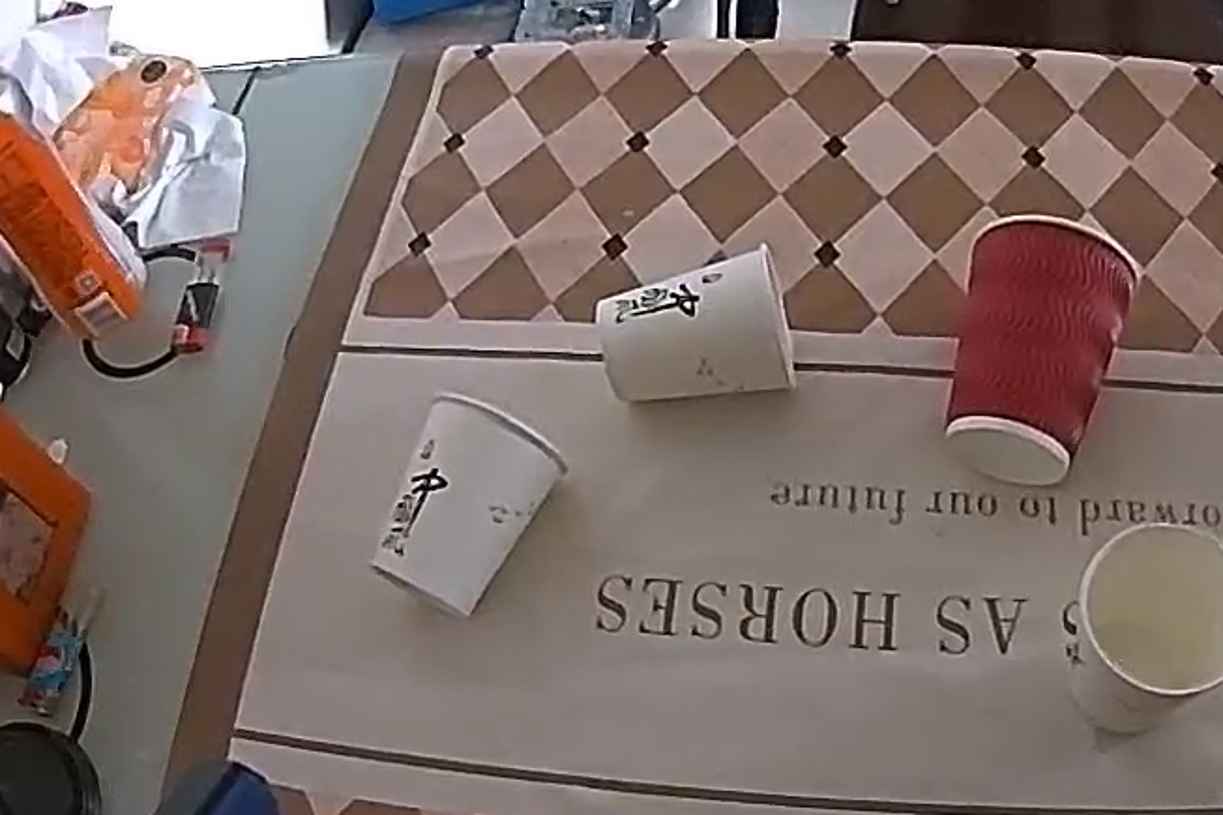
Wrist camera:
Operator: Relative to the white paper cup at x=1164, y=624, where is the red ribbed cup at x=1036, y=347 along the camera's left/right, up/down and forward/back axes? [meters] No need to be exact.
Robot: left: 0.03, up: 0.12 and forward: 0.09
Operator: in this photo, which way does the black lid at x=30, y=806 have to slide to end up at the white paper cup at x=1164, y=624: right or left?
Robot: right
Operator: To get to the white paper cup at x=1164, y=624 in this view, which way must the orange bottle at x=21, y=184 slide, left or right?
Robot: right
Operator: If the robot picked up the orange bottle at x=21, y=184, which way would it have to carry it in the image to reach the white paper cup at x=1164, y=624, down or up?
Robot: down
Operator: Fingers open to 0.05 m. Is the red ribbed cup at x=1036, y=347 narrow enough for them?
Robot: no
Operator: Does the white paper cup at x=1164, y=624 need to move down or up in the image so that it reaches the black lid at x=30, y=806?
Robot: down
